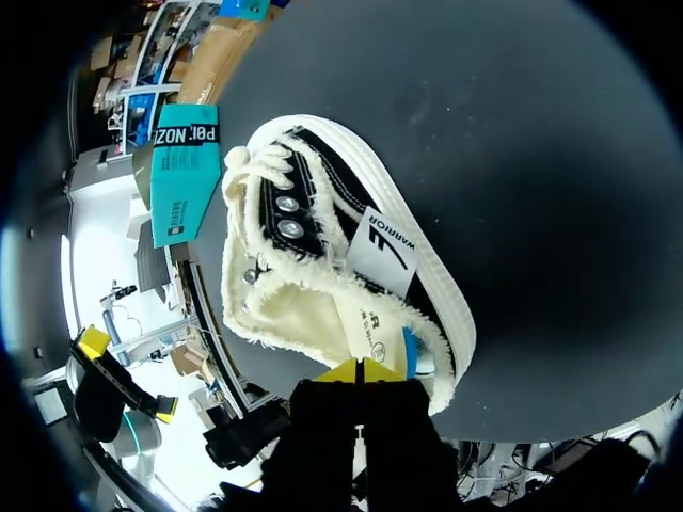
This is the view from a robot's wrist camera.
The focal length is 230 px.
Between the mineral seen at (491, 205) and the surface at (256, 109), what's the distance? Not found
